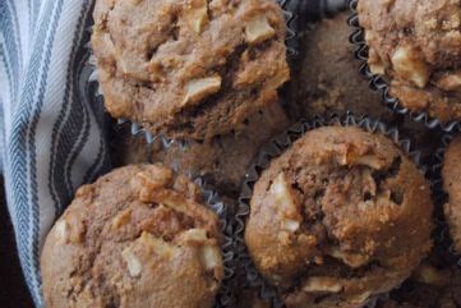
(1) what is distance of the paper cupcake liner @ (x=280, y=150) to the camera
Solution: 51.4 cm
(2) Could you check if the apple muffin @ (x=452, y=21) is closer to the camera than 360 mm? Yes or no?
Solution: No
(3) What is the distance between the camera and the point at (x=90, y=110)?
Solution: 53.4 cm
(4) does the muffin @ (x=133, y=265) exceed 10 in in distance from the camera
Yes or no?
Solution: Yes
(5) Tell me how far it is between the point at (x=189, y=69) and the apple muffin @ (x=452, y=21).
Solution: 8.9 cm
